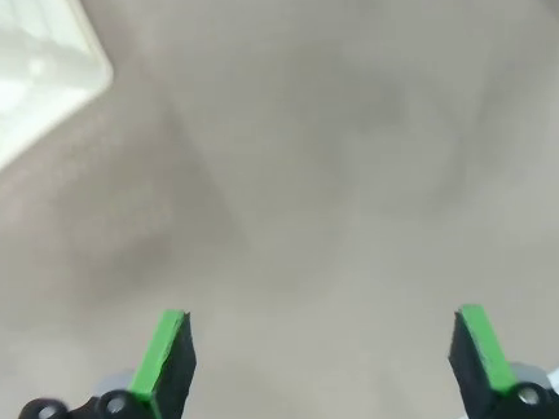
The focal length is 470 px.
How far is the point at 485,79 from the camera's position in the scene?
0.288 m

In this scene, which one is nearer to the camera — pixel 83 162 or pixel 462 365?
pixel 462 365

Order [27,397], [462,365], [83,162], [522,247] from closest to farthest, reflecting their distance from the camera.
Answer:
1. [462,365]
2. [522,247]
3. [83,162]
4. [27,397]

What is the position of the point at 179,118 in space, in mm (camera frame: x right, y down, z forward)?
(-70, -63, 316)

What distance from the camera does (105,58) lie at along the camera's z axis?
0.311 metres

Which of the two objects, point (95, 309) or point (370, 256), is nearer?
point (370, 256)

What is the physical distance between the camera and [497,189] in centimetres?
29.8

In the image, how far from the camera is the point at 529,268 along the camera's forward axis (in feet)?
0.997

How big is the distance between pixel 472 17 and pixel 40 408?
0.319 meters

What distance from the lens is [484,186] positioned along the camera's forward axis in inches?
11.78

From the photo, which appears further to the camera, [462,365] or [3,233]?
[3,233]

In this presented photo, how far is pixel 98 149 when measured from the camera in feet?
1.071

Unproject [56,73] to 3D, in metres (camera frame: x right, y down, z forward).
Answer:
(-0.133, -0.080, 0.250)

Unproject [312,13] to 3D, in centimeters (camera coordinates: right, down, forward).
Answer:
(2.1, -13.1, 29.5)

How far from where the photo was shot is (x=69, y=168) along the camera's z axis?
0.331 meters

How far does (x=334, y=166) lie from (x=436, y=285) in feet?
0.362

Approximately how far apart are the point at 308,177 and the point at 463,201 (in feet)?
0.352

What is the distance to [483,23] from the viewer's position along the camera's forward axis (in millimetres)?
282

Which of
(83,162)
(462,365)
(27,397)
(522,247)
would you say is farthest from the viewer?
(27,397)

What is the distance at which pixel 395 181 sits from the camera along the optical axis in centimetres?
30.6

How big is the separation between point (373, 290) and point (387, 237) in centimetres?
3.9

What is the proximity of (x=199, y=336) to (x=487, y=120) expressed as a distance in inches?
10.13

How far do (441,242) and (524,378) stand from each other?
0.218 metres
